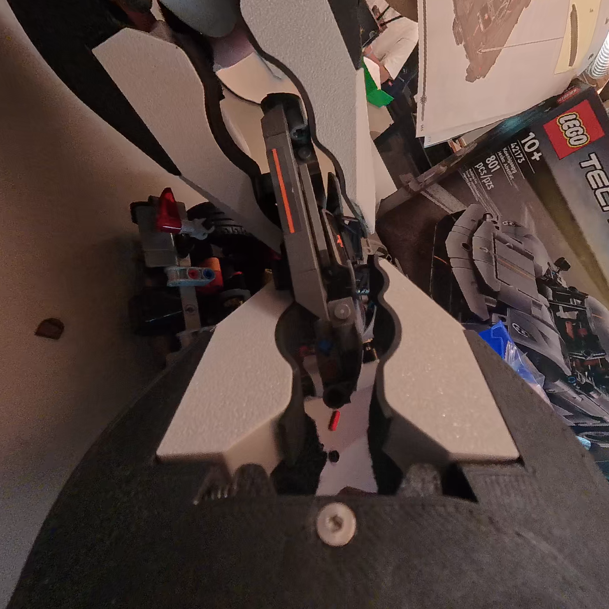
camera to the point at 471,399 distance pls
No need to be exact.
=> ~7 cm.
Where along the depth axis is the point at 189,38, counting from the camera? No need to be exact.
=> ~12 cm.
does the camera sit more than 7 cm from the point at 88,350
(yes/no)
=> Yes.
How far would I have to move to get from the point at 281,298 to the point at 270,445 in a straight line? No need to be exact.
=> ~5 cm.
